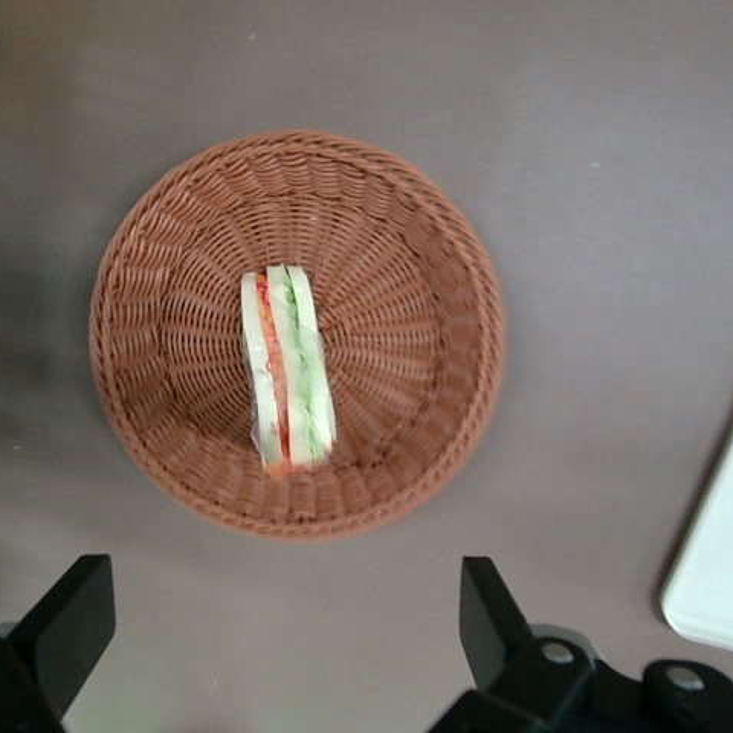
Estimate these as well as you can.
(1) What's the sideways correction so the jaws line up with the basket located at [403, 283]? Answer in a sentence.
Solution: Measured sideways from the fingers, the position of the basket located at [403, 283] is 0.066 m to the right.
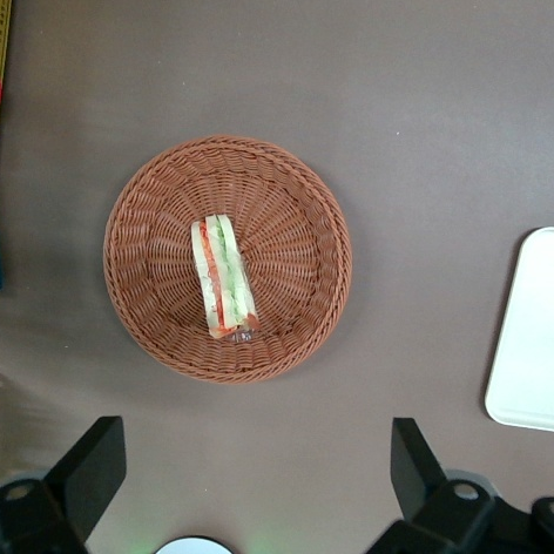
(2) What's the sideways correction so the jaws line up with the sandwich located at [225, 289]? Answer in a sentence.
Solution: Measured sideways from the fingers, the position of the sandwich located at [225, 289] is 0.062 m to the left.
